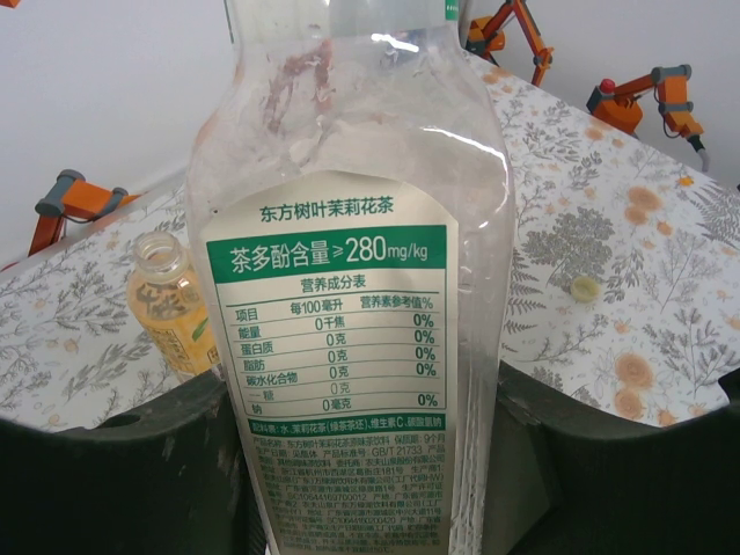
Q: Where along the depth axis is the amber-yellow bottle at x=167, y=304, counting from the camera? [cm]
A: 28.9 centimeters
Q: I'd like the distance from the camera to the spot at x=276, y=502. [cm]
A: 9.3 centimeters
Q: Estimate depth: the spot at x=174, y=347. [cm]
A: 31.6 centimeters
Q: Report the depth value at the spot at x=425, y=298. [cm]
A: 7.7 centimeters
Q: what depth is the spot at x=558, y=279 at
[cm]
A: 54.5 centimeters
Q: distance camera the spot at x=454, y=416
[cm]
A: 8.5 centimeters
Q: How far away from the viewer does the spot at x=254, y=102 sit? [cm]
A: 7.6 centimeters
Q: Camera-to-spot at x=251, y=114 range? [cm]
A: 7.6 centimeters
